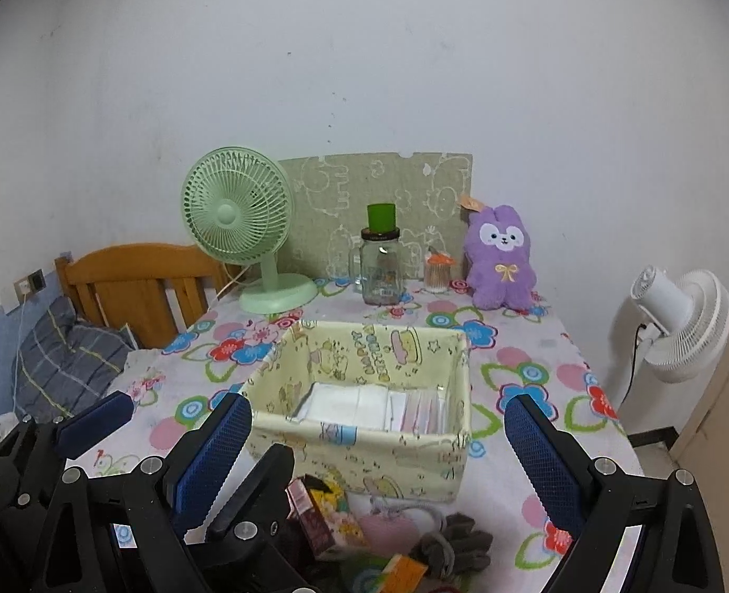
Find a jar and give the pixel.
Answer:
(380, 273)

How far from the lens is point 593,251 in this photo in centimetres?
62.6

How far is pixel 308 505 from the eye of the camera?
0.205m

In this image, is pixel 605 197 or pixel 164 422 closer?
pixel 164 422

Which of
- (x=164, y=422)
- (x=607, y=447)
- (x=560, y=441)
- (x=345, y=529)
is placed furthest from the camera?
(x=164, y=422)

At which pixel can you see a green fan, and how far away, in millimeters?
(238,215), 491 millimeters

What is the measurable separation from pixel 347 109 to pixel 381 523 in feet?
2.282

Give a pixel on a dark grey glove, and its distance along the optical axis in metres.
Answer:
(454,540), 0.182 metres

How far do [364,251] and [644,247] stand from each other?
0.711 meters

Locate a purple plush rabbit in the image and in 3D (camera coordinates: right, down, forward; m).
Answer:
[500,261], at (0.249, -0.066, 0.556)

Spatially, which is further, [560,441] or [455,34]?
[455,34]

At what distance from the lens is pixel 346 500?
0.831 feet

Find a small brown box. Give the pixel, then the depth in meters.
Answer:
(317,519), 0.193 meters

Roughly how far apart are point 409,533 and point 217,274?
72.8 cm

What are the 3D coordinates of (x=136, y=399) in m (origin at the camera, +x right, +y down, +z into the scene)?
(-0.344, 0.150, 0.380)

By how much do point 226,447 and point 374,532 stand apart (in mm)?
209

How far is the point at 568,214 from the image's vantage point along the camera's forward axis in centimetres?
60.7

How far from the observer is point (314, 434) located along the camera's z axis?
22.3 cm

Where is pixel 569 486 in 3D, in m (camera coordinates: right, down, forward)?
(0.051, 0.048, 0.059)

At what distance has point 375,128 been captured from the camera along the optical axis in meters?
0.608

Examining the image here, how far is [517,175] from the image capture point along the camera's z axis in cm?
59.9

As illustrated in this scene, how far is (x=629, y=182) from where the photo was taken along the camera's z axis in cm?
53.7
